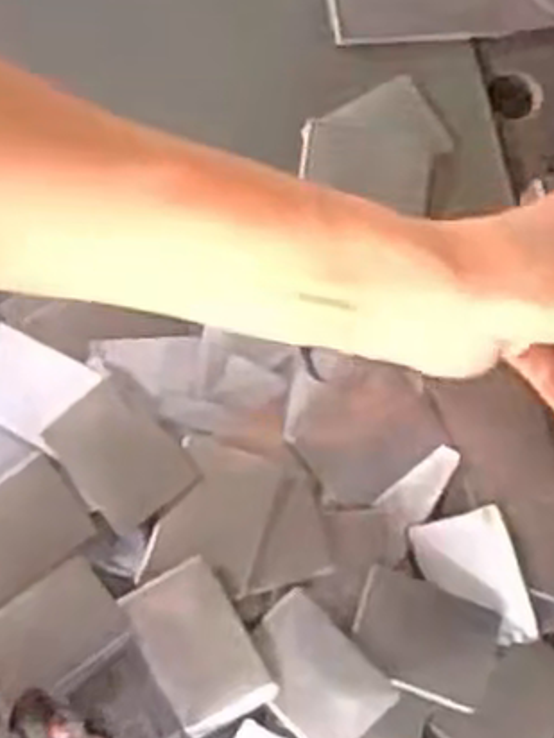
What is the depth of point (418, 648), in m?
0.424
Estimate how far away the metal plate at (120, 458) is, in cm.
44.1
